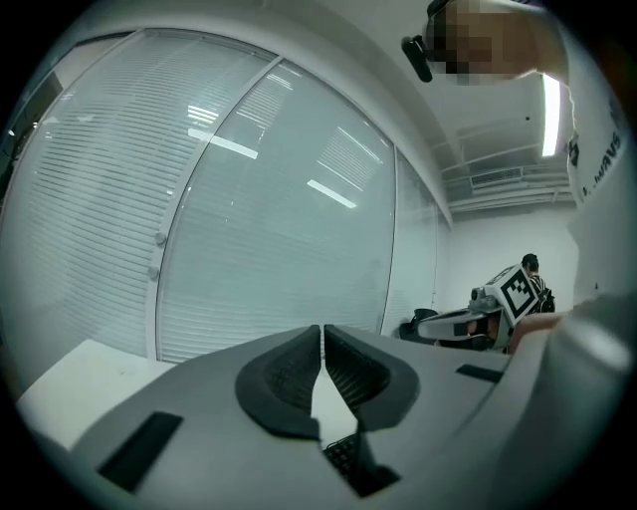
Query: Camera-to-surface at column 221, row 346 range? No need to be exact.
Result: The depth is 14 inches.
